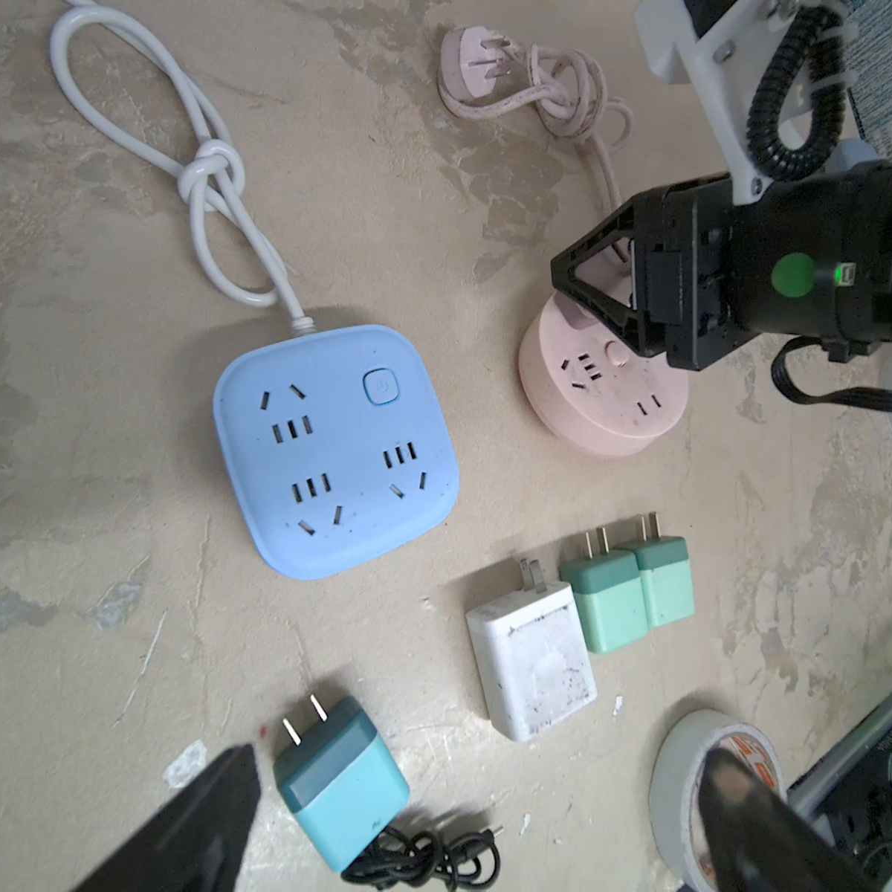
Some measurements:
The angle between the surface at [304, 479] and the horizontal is 3 degrees.
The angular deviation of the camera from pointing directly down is 24 degrees.
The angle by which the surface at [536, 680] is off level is 0 degrees.
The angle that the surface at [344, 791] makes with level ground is 3 degrees.
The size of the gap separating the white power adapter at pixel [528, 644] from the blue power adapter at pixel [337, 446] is 47 mm.
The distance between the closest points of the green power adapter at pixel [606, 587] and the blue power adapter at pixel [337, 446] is 85 mm.
